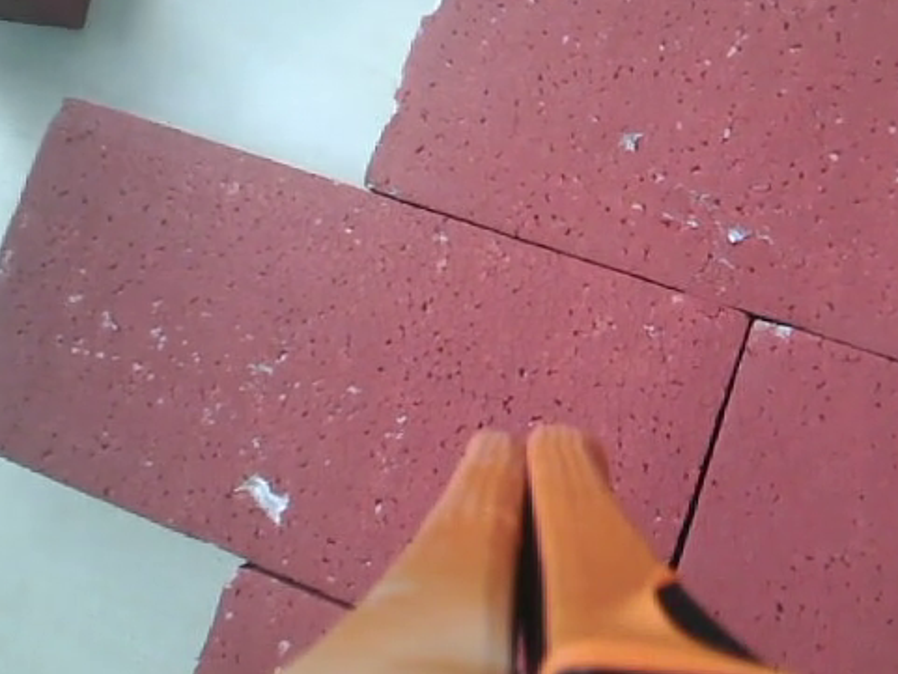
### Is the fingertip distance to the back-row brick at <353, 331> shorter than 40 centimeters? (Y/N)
Y

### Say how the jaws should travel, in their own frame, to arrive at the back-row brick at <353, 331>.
5.4 centimeters to the left / 5.0 centimeters down / 15.9 centimeters forward

